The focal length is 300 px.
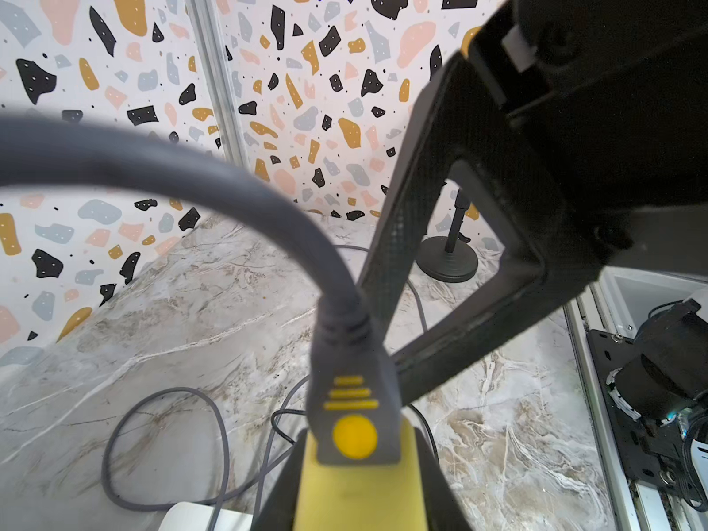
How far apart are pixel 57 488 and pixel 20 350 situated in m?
0.21

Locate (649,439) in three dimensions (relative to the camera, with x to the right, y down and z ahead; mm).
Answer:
(342, 188, 333)

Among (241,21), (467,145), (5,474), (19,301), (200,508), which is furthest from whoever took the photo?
(241,21)

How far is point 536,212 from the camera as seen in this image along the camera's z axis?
0.07 m

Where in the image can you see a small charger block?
(357,478)

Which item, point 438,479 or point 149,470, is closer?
point 438,479

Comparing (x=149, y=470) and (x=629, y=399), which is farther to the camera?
(x=629, y=399)

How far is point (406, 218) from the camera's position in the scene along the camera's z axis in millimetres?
70

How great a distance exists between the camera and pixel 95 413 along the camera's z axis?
0.36 m

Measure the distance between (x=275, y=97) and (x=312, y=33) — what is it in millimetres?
133

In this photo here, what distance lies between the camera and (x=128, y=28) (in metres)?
0.46

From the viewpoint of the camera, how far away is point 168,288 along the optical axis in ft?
1.65

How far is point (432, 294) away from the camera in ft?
1.68

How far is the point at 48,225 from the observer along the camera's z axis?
1.357 ft

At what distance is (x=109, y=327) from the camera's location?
1.463 feet

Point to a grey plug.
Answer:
(352, 413)

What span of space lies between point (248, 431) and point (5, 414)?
293mm

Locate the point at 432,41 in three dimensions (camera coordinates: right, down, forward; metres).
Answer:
(0.132, -0.348, 0.508)

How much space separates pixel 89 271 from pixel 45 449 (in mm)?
246
